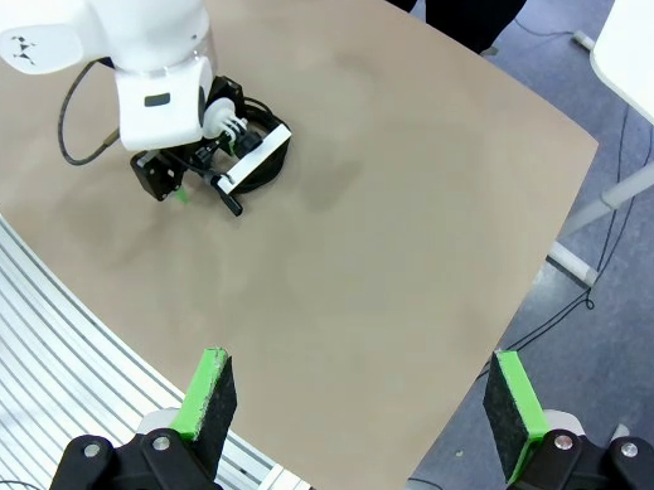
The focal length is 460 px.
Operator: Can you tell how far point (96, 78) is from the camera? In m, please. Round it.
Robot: 0.59
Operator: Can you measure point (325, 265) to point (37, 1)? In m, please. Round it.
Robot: 0.40
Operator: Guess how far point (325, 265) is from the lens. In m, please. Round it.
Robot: 0.53
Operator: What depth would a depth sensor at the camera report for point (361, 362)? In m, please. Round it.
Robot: 0.51
